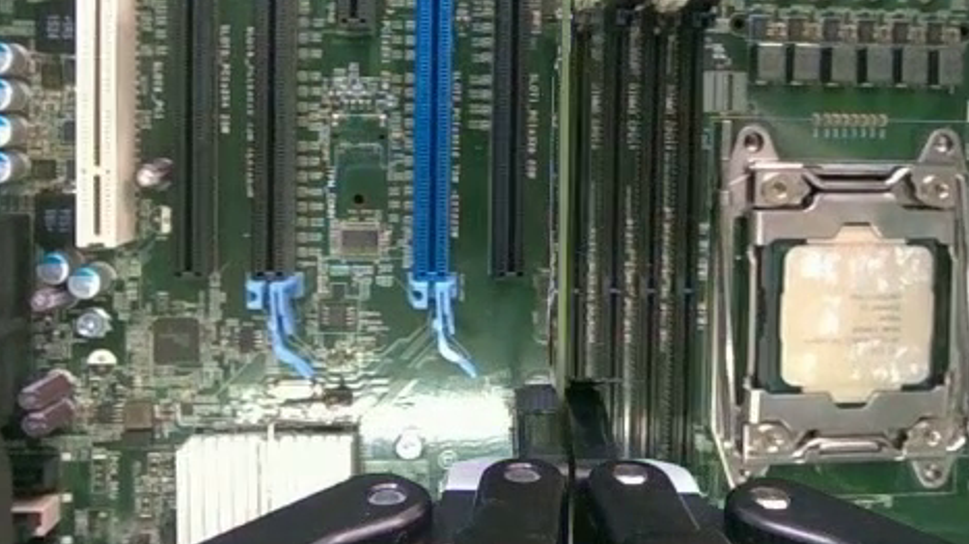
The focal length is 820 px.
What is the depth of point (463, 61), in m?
0.220
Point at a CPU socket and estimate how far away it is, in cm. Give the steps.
Position in the image: (845, 310)
Edge pixels: (847, 460), (853, 163)
Size in the image = sqrt((853 - 847)^2 + (460 - 163)^2) = 297 px
Actual size ≈ 8.3 cm
Depth = focal length * actual size / size in the image = 820 * 8.3 / 297 = 22.9 cm
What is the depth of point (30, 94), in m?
0.208
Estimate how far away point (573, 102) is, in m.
0.220
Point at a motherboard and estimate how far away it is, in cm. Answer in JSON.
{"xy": [430, 117], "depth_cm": 21.3}
